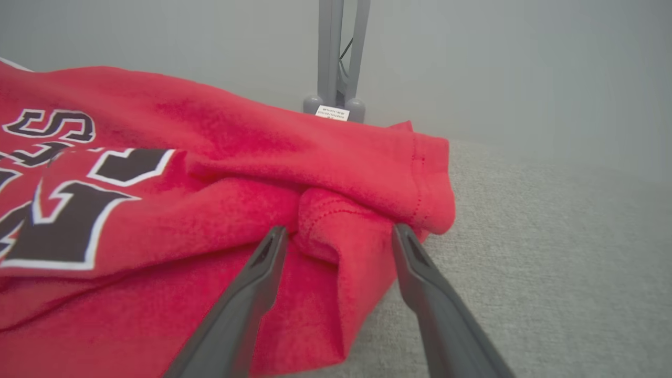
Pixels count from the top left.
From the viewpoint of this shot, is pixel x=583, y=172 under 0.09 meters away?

no

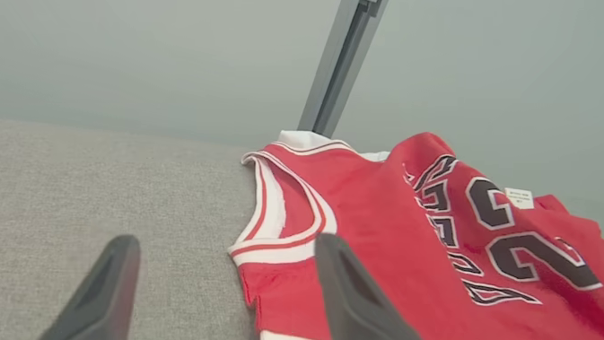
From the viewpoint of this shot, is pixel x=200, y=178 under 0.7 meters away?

yes

